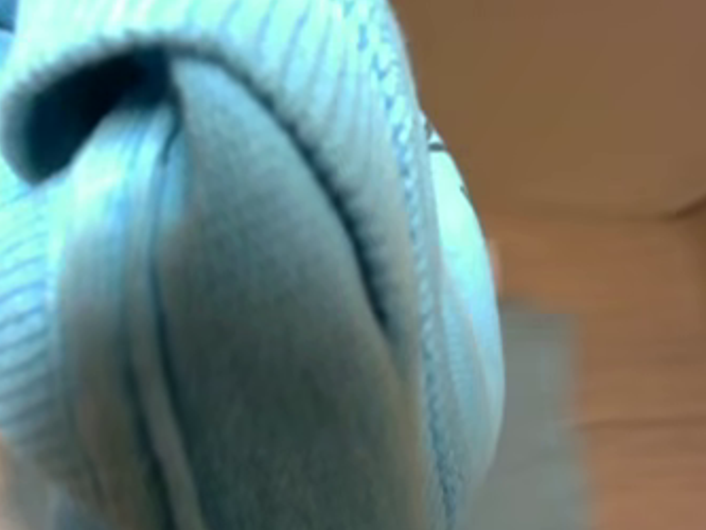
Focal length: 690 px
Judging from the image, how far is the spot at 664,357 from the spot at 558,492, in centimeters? Around 14.0 centimeters.
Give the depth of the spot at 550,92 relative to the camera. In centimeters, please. Around 40.6 centimeters.
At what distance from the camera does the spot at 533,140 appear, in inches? Around 17.8 inches.
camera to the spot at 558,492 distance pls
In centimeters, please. Around 44.9 centimeters.
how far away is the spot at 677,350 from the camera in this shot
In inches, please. Around 20.3 inches.
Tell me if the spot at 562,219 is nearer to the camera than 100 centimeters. Yes.
